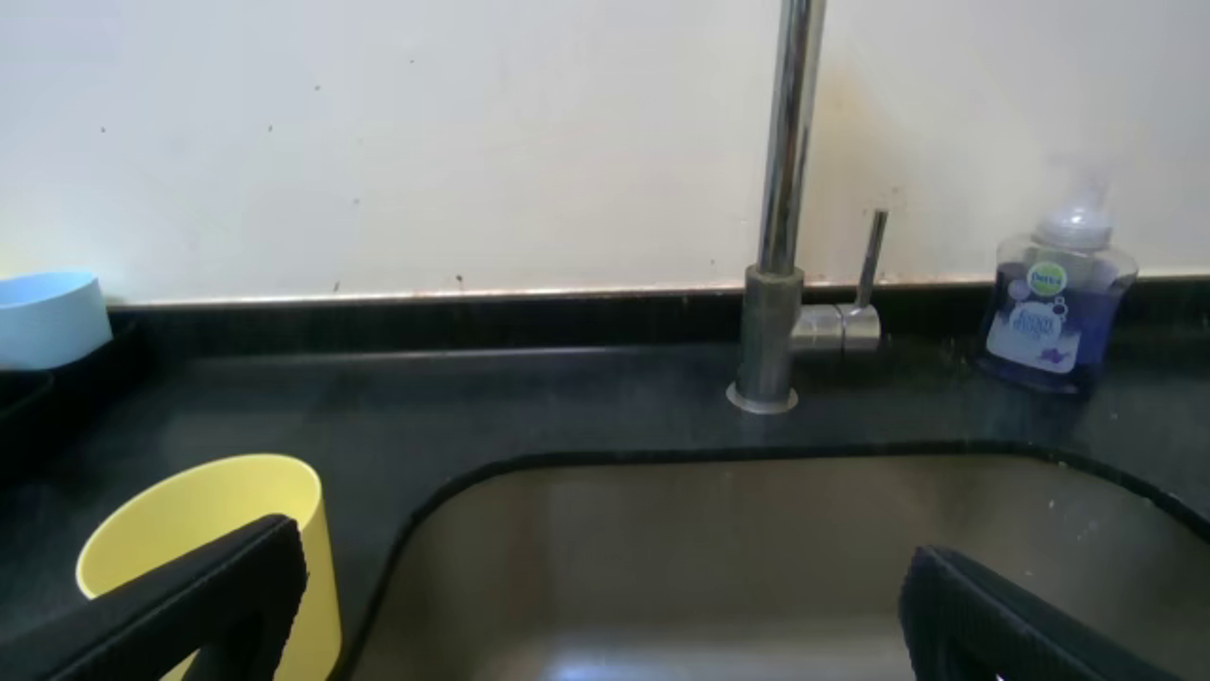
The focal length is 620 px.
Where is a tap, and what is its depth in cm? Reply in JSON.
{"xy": [787, 328], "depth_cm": 35.5}
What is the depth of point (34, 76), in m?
0.379
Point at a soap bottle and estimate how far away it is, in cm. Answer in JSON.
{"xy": [1065, 277], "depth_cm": 35.6}
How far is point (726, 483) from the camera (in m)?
0.347
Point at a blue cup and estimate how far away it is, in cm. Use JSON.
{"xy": [51, 303], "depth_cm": 38.7}
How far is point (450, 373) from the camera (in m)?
0.420
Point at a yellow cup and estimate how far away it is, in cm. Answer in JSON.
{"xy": [241, 488], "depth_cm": 25.0}
